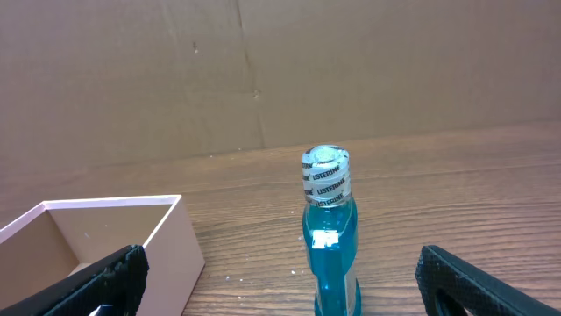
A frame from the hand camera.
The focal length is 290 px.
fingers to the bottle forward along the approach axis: 8.4 cm
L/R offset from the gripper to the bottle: 3.4 cm right
